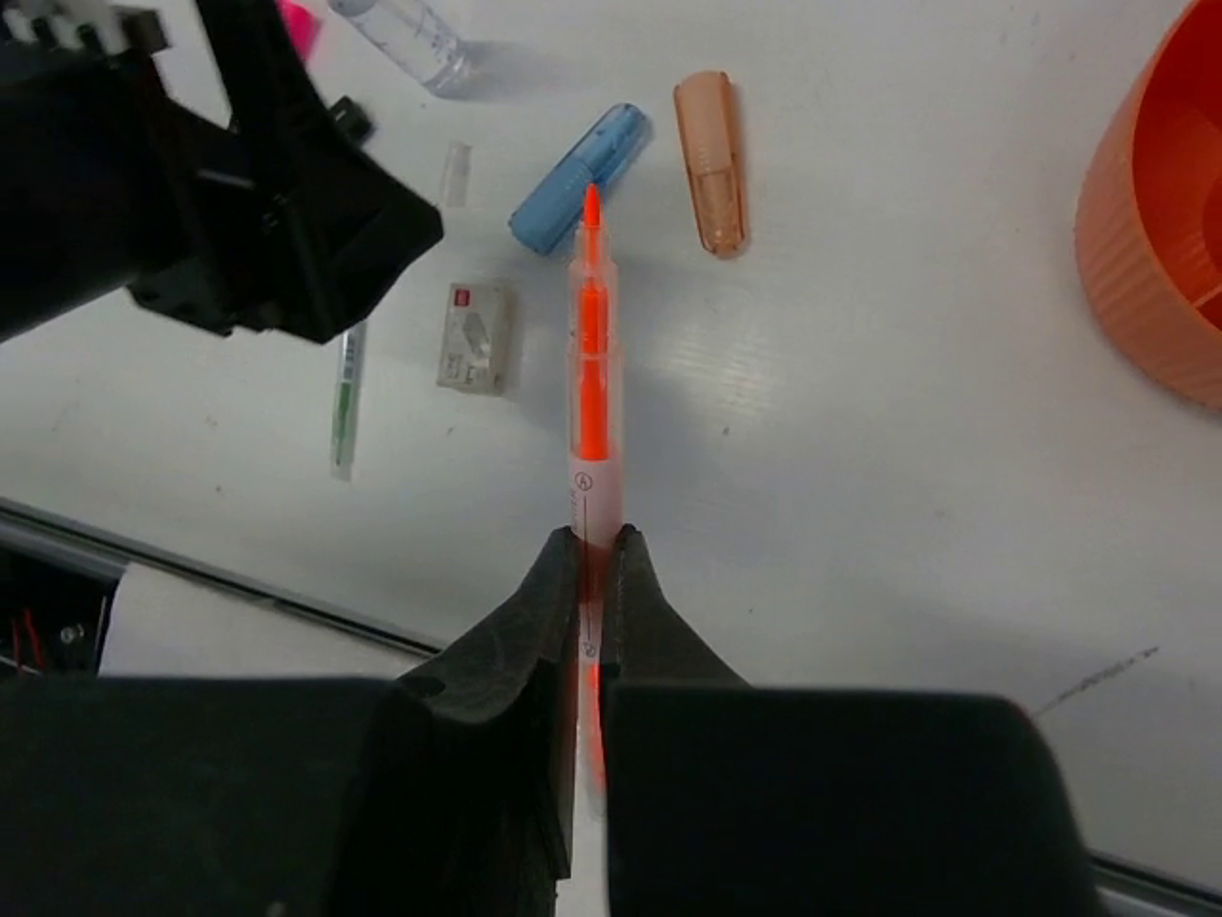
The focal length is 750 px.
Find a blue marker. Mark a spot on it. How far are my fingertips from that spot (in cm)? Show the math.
Where the fingertips would meet: pixel (598, 549), depth ≈ 14.9 cm
Blue marker: pixel (545, 220), depth ≈ 36.7 cm
Forward = object depth - fingertip depth = 36.7 - 14.9 = 21.8 cm
Right of the fingertips ≈ -3.5 cm
Down from the fingertips ≈ -13.3 cm
Straight-line distance = √(forward² + right² + down²) = √(21.8² + (-3.5)² + (-13.3)²) = 25.8 cm
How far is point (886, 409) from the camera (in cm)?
32.8
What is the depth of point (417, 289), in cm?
40.4
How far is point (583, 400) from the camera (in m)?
0.13
